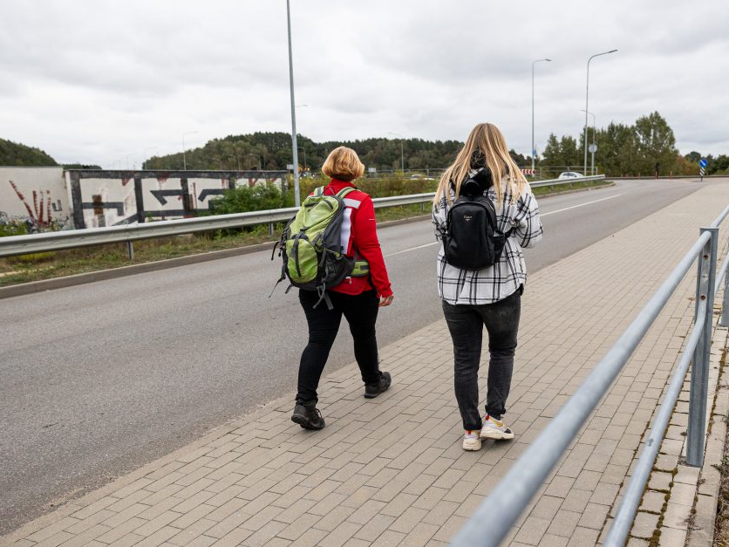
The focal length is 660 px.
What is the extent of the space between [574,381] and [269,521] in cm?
282

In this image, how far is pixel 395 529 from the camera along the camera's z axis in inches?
123

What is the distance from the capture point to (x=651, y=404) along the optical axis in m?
4.53

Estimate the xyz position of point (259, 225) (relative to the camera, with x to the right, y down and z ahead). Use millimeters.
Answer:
(-2891, -1319, 18074)

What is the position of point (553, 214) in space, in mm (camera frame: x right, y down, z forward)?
(6109, -1920, 21461)

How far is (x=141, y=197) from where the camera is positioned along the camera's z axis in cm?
3513

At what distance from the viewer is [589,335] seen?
21.2 ft

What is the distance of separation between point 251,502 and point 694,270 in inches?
307

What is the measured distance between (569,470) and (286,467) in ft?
5.26

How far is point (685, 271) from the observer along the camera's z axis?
300 centimetres

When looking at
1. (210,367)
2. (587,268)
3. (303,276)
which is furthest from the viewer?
(587,268)

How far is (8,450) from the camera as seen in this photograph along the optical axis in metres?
4.34

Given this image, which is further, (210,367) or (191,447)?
(210,367)

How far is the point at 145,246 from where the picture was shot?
15.9m

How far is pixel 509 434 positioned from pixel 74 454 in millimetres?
2801

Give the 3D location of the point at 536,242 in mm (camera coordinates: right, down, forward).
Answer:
(1012, -180, 3895)

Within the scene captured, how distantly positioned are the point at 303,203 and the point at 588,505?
2.49 meters

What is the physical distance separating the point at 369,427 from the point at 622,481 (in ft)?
5.34

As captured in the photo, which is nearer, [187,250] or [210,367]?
[210,367]

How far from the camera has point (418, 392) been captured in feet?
16.7

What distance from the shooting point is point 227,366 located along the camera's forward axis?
6005 mm

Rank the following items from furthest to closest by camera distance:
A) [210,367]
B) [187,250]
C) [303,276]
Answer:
[187,250], [210,367], [303,276]

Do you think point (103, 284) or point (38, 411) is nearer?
point (38, 411)
